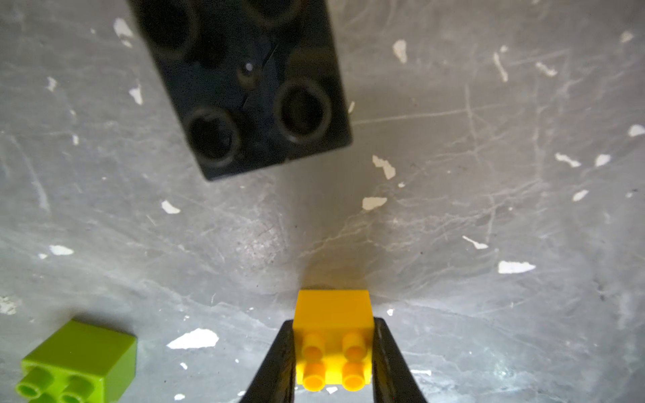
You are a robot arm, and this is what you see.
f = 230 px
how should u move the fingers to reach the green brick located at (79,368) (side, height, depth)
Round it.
11 cm left, 2 cm down and 1 cm back in the gripper frame.
